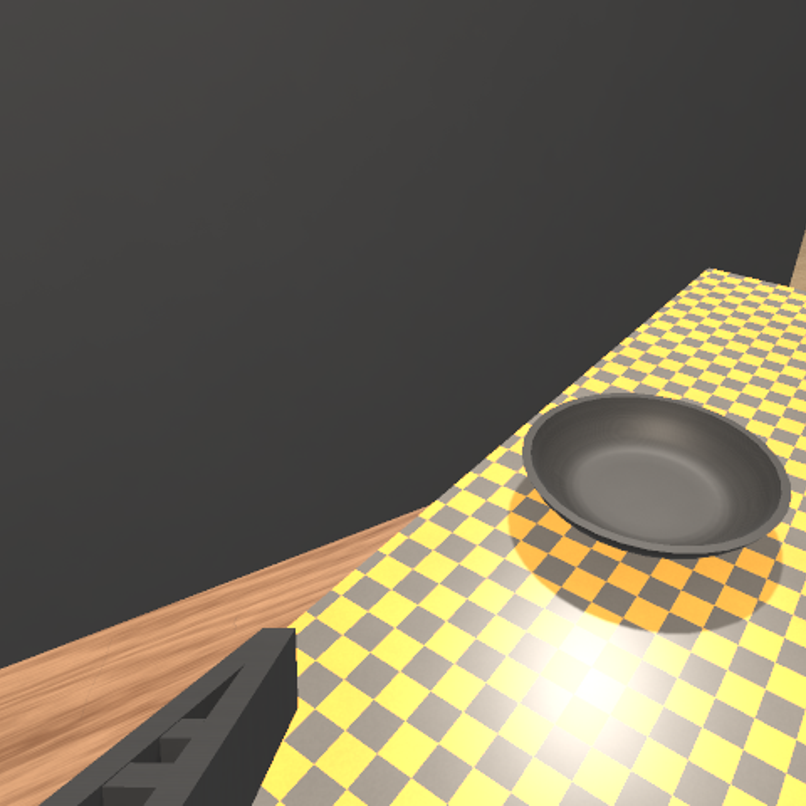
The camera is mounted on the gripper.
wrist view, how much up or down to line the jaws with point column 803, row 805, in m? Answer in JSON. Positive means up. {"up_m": -0.058}
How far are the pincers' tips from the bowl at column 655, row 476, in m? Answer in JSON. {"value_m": 0.156}
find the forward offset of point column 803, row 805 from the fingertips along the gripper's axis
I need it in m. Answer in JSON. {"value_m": 0.047}
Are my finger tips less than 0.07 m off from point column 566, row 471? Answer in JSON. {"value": false}
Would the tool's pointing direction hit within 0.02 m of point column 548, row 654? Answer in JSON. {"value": false}
